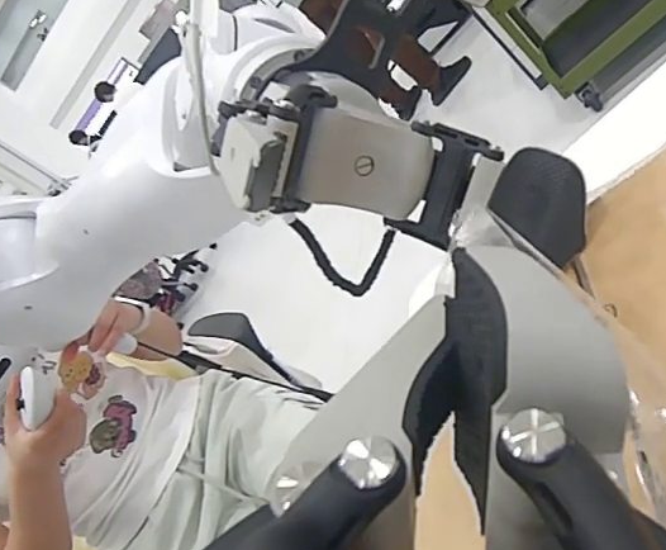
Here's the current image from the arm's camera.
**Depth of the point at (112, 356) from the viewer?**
39.1 in

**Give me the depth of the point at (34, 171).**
223.8 in

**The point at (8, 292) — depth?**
20.5 in

